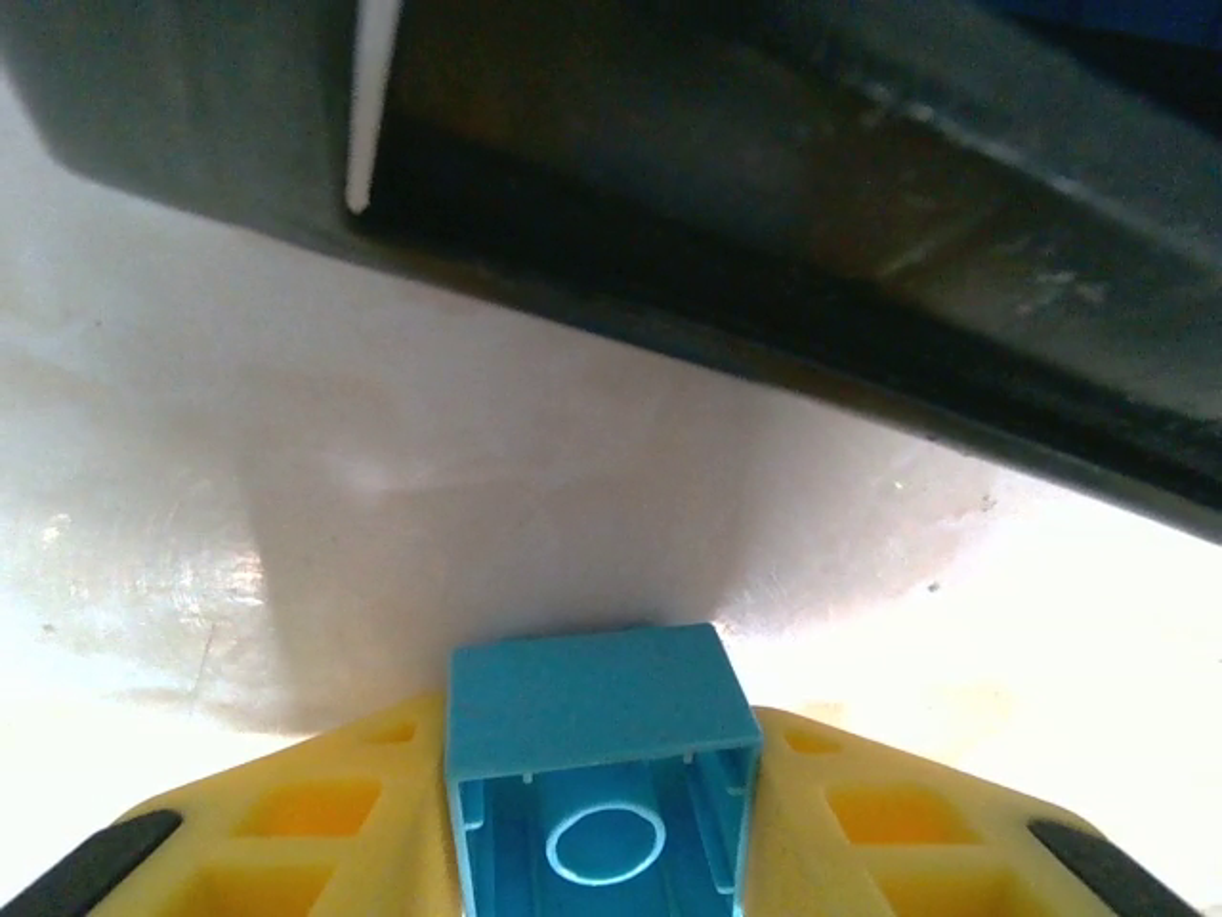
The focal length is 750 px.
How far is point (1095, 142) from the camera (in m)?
0.078
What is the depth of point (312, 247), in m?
0.070
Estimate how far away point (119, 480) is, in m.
0.076
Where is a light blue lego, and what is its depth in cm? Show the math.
Position in the image: (604, 749)
Opposite edges: (445, 770), (755, 770)
Apparent size = 755 - 445 = 310 px
Physical size ≈ 3.1 cm
Distance from the camera = focal length × physical size / apparent size = 750 × 3.1 / 310 = 7.5 cm
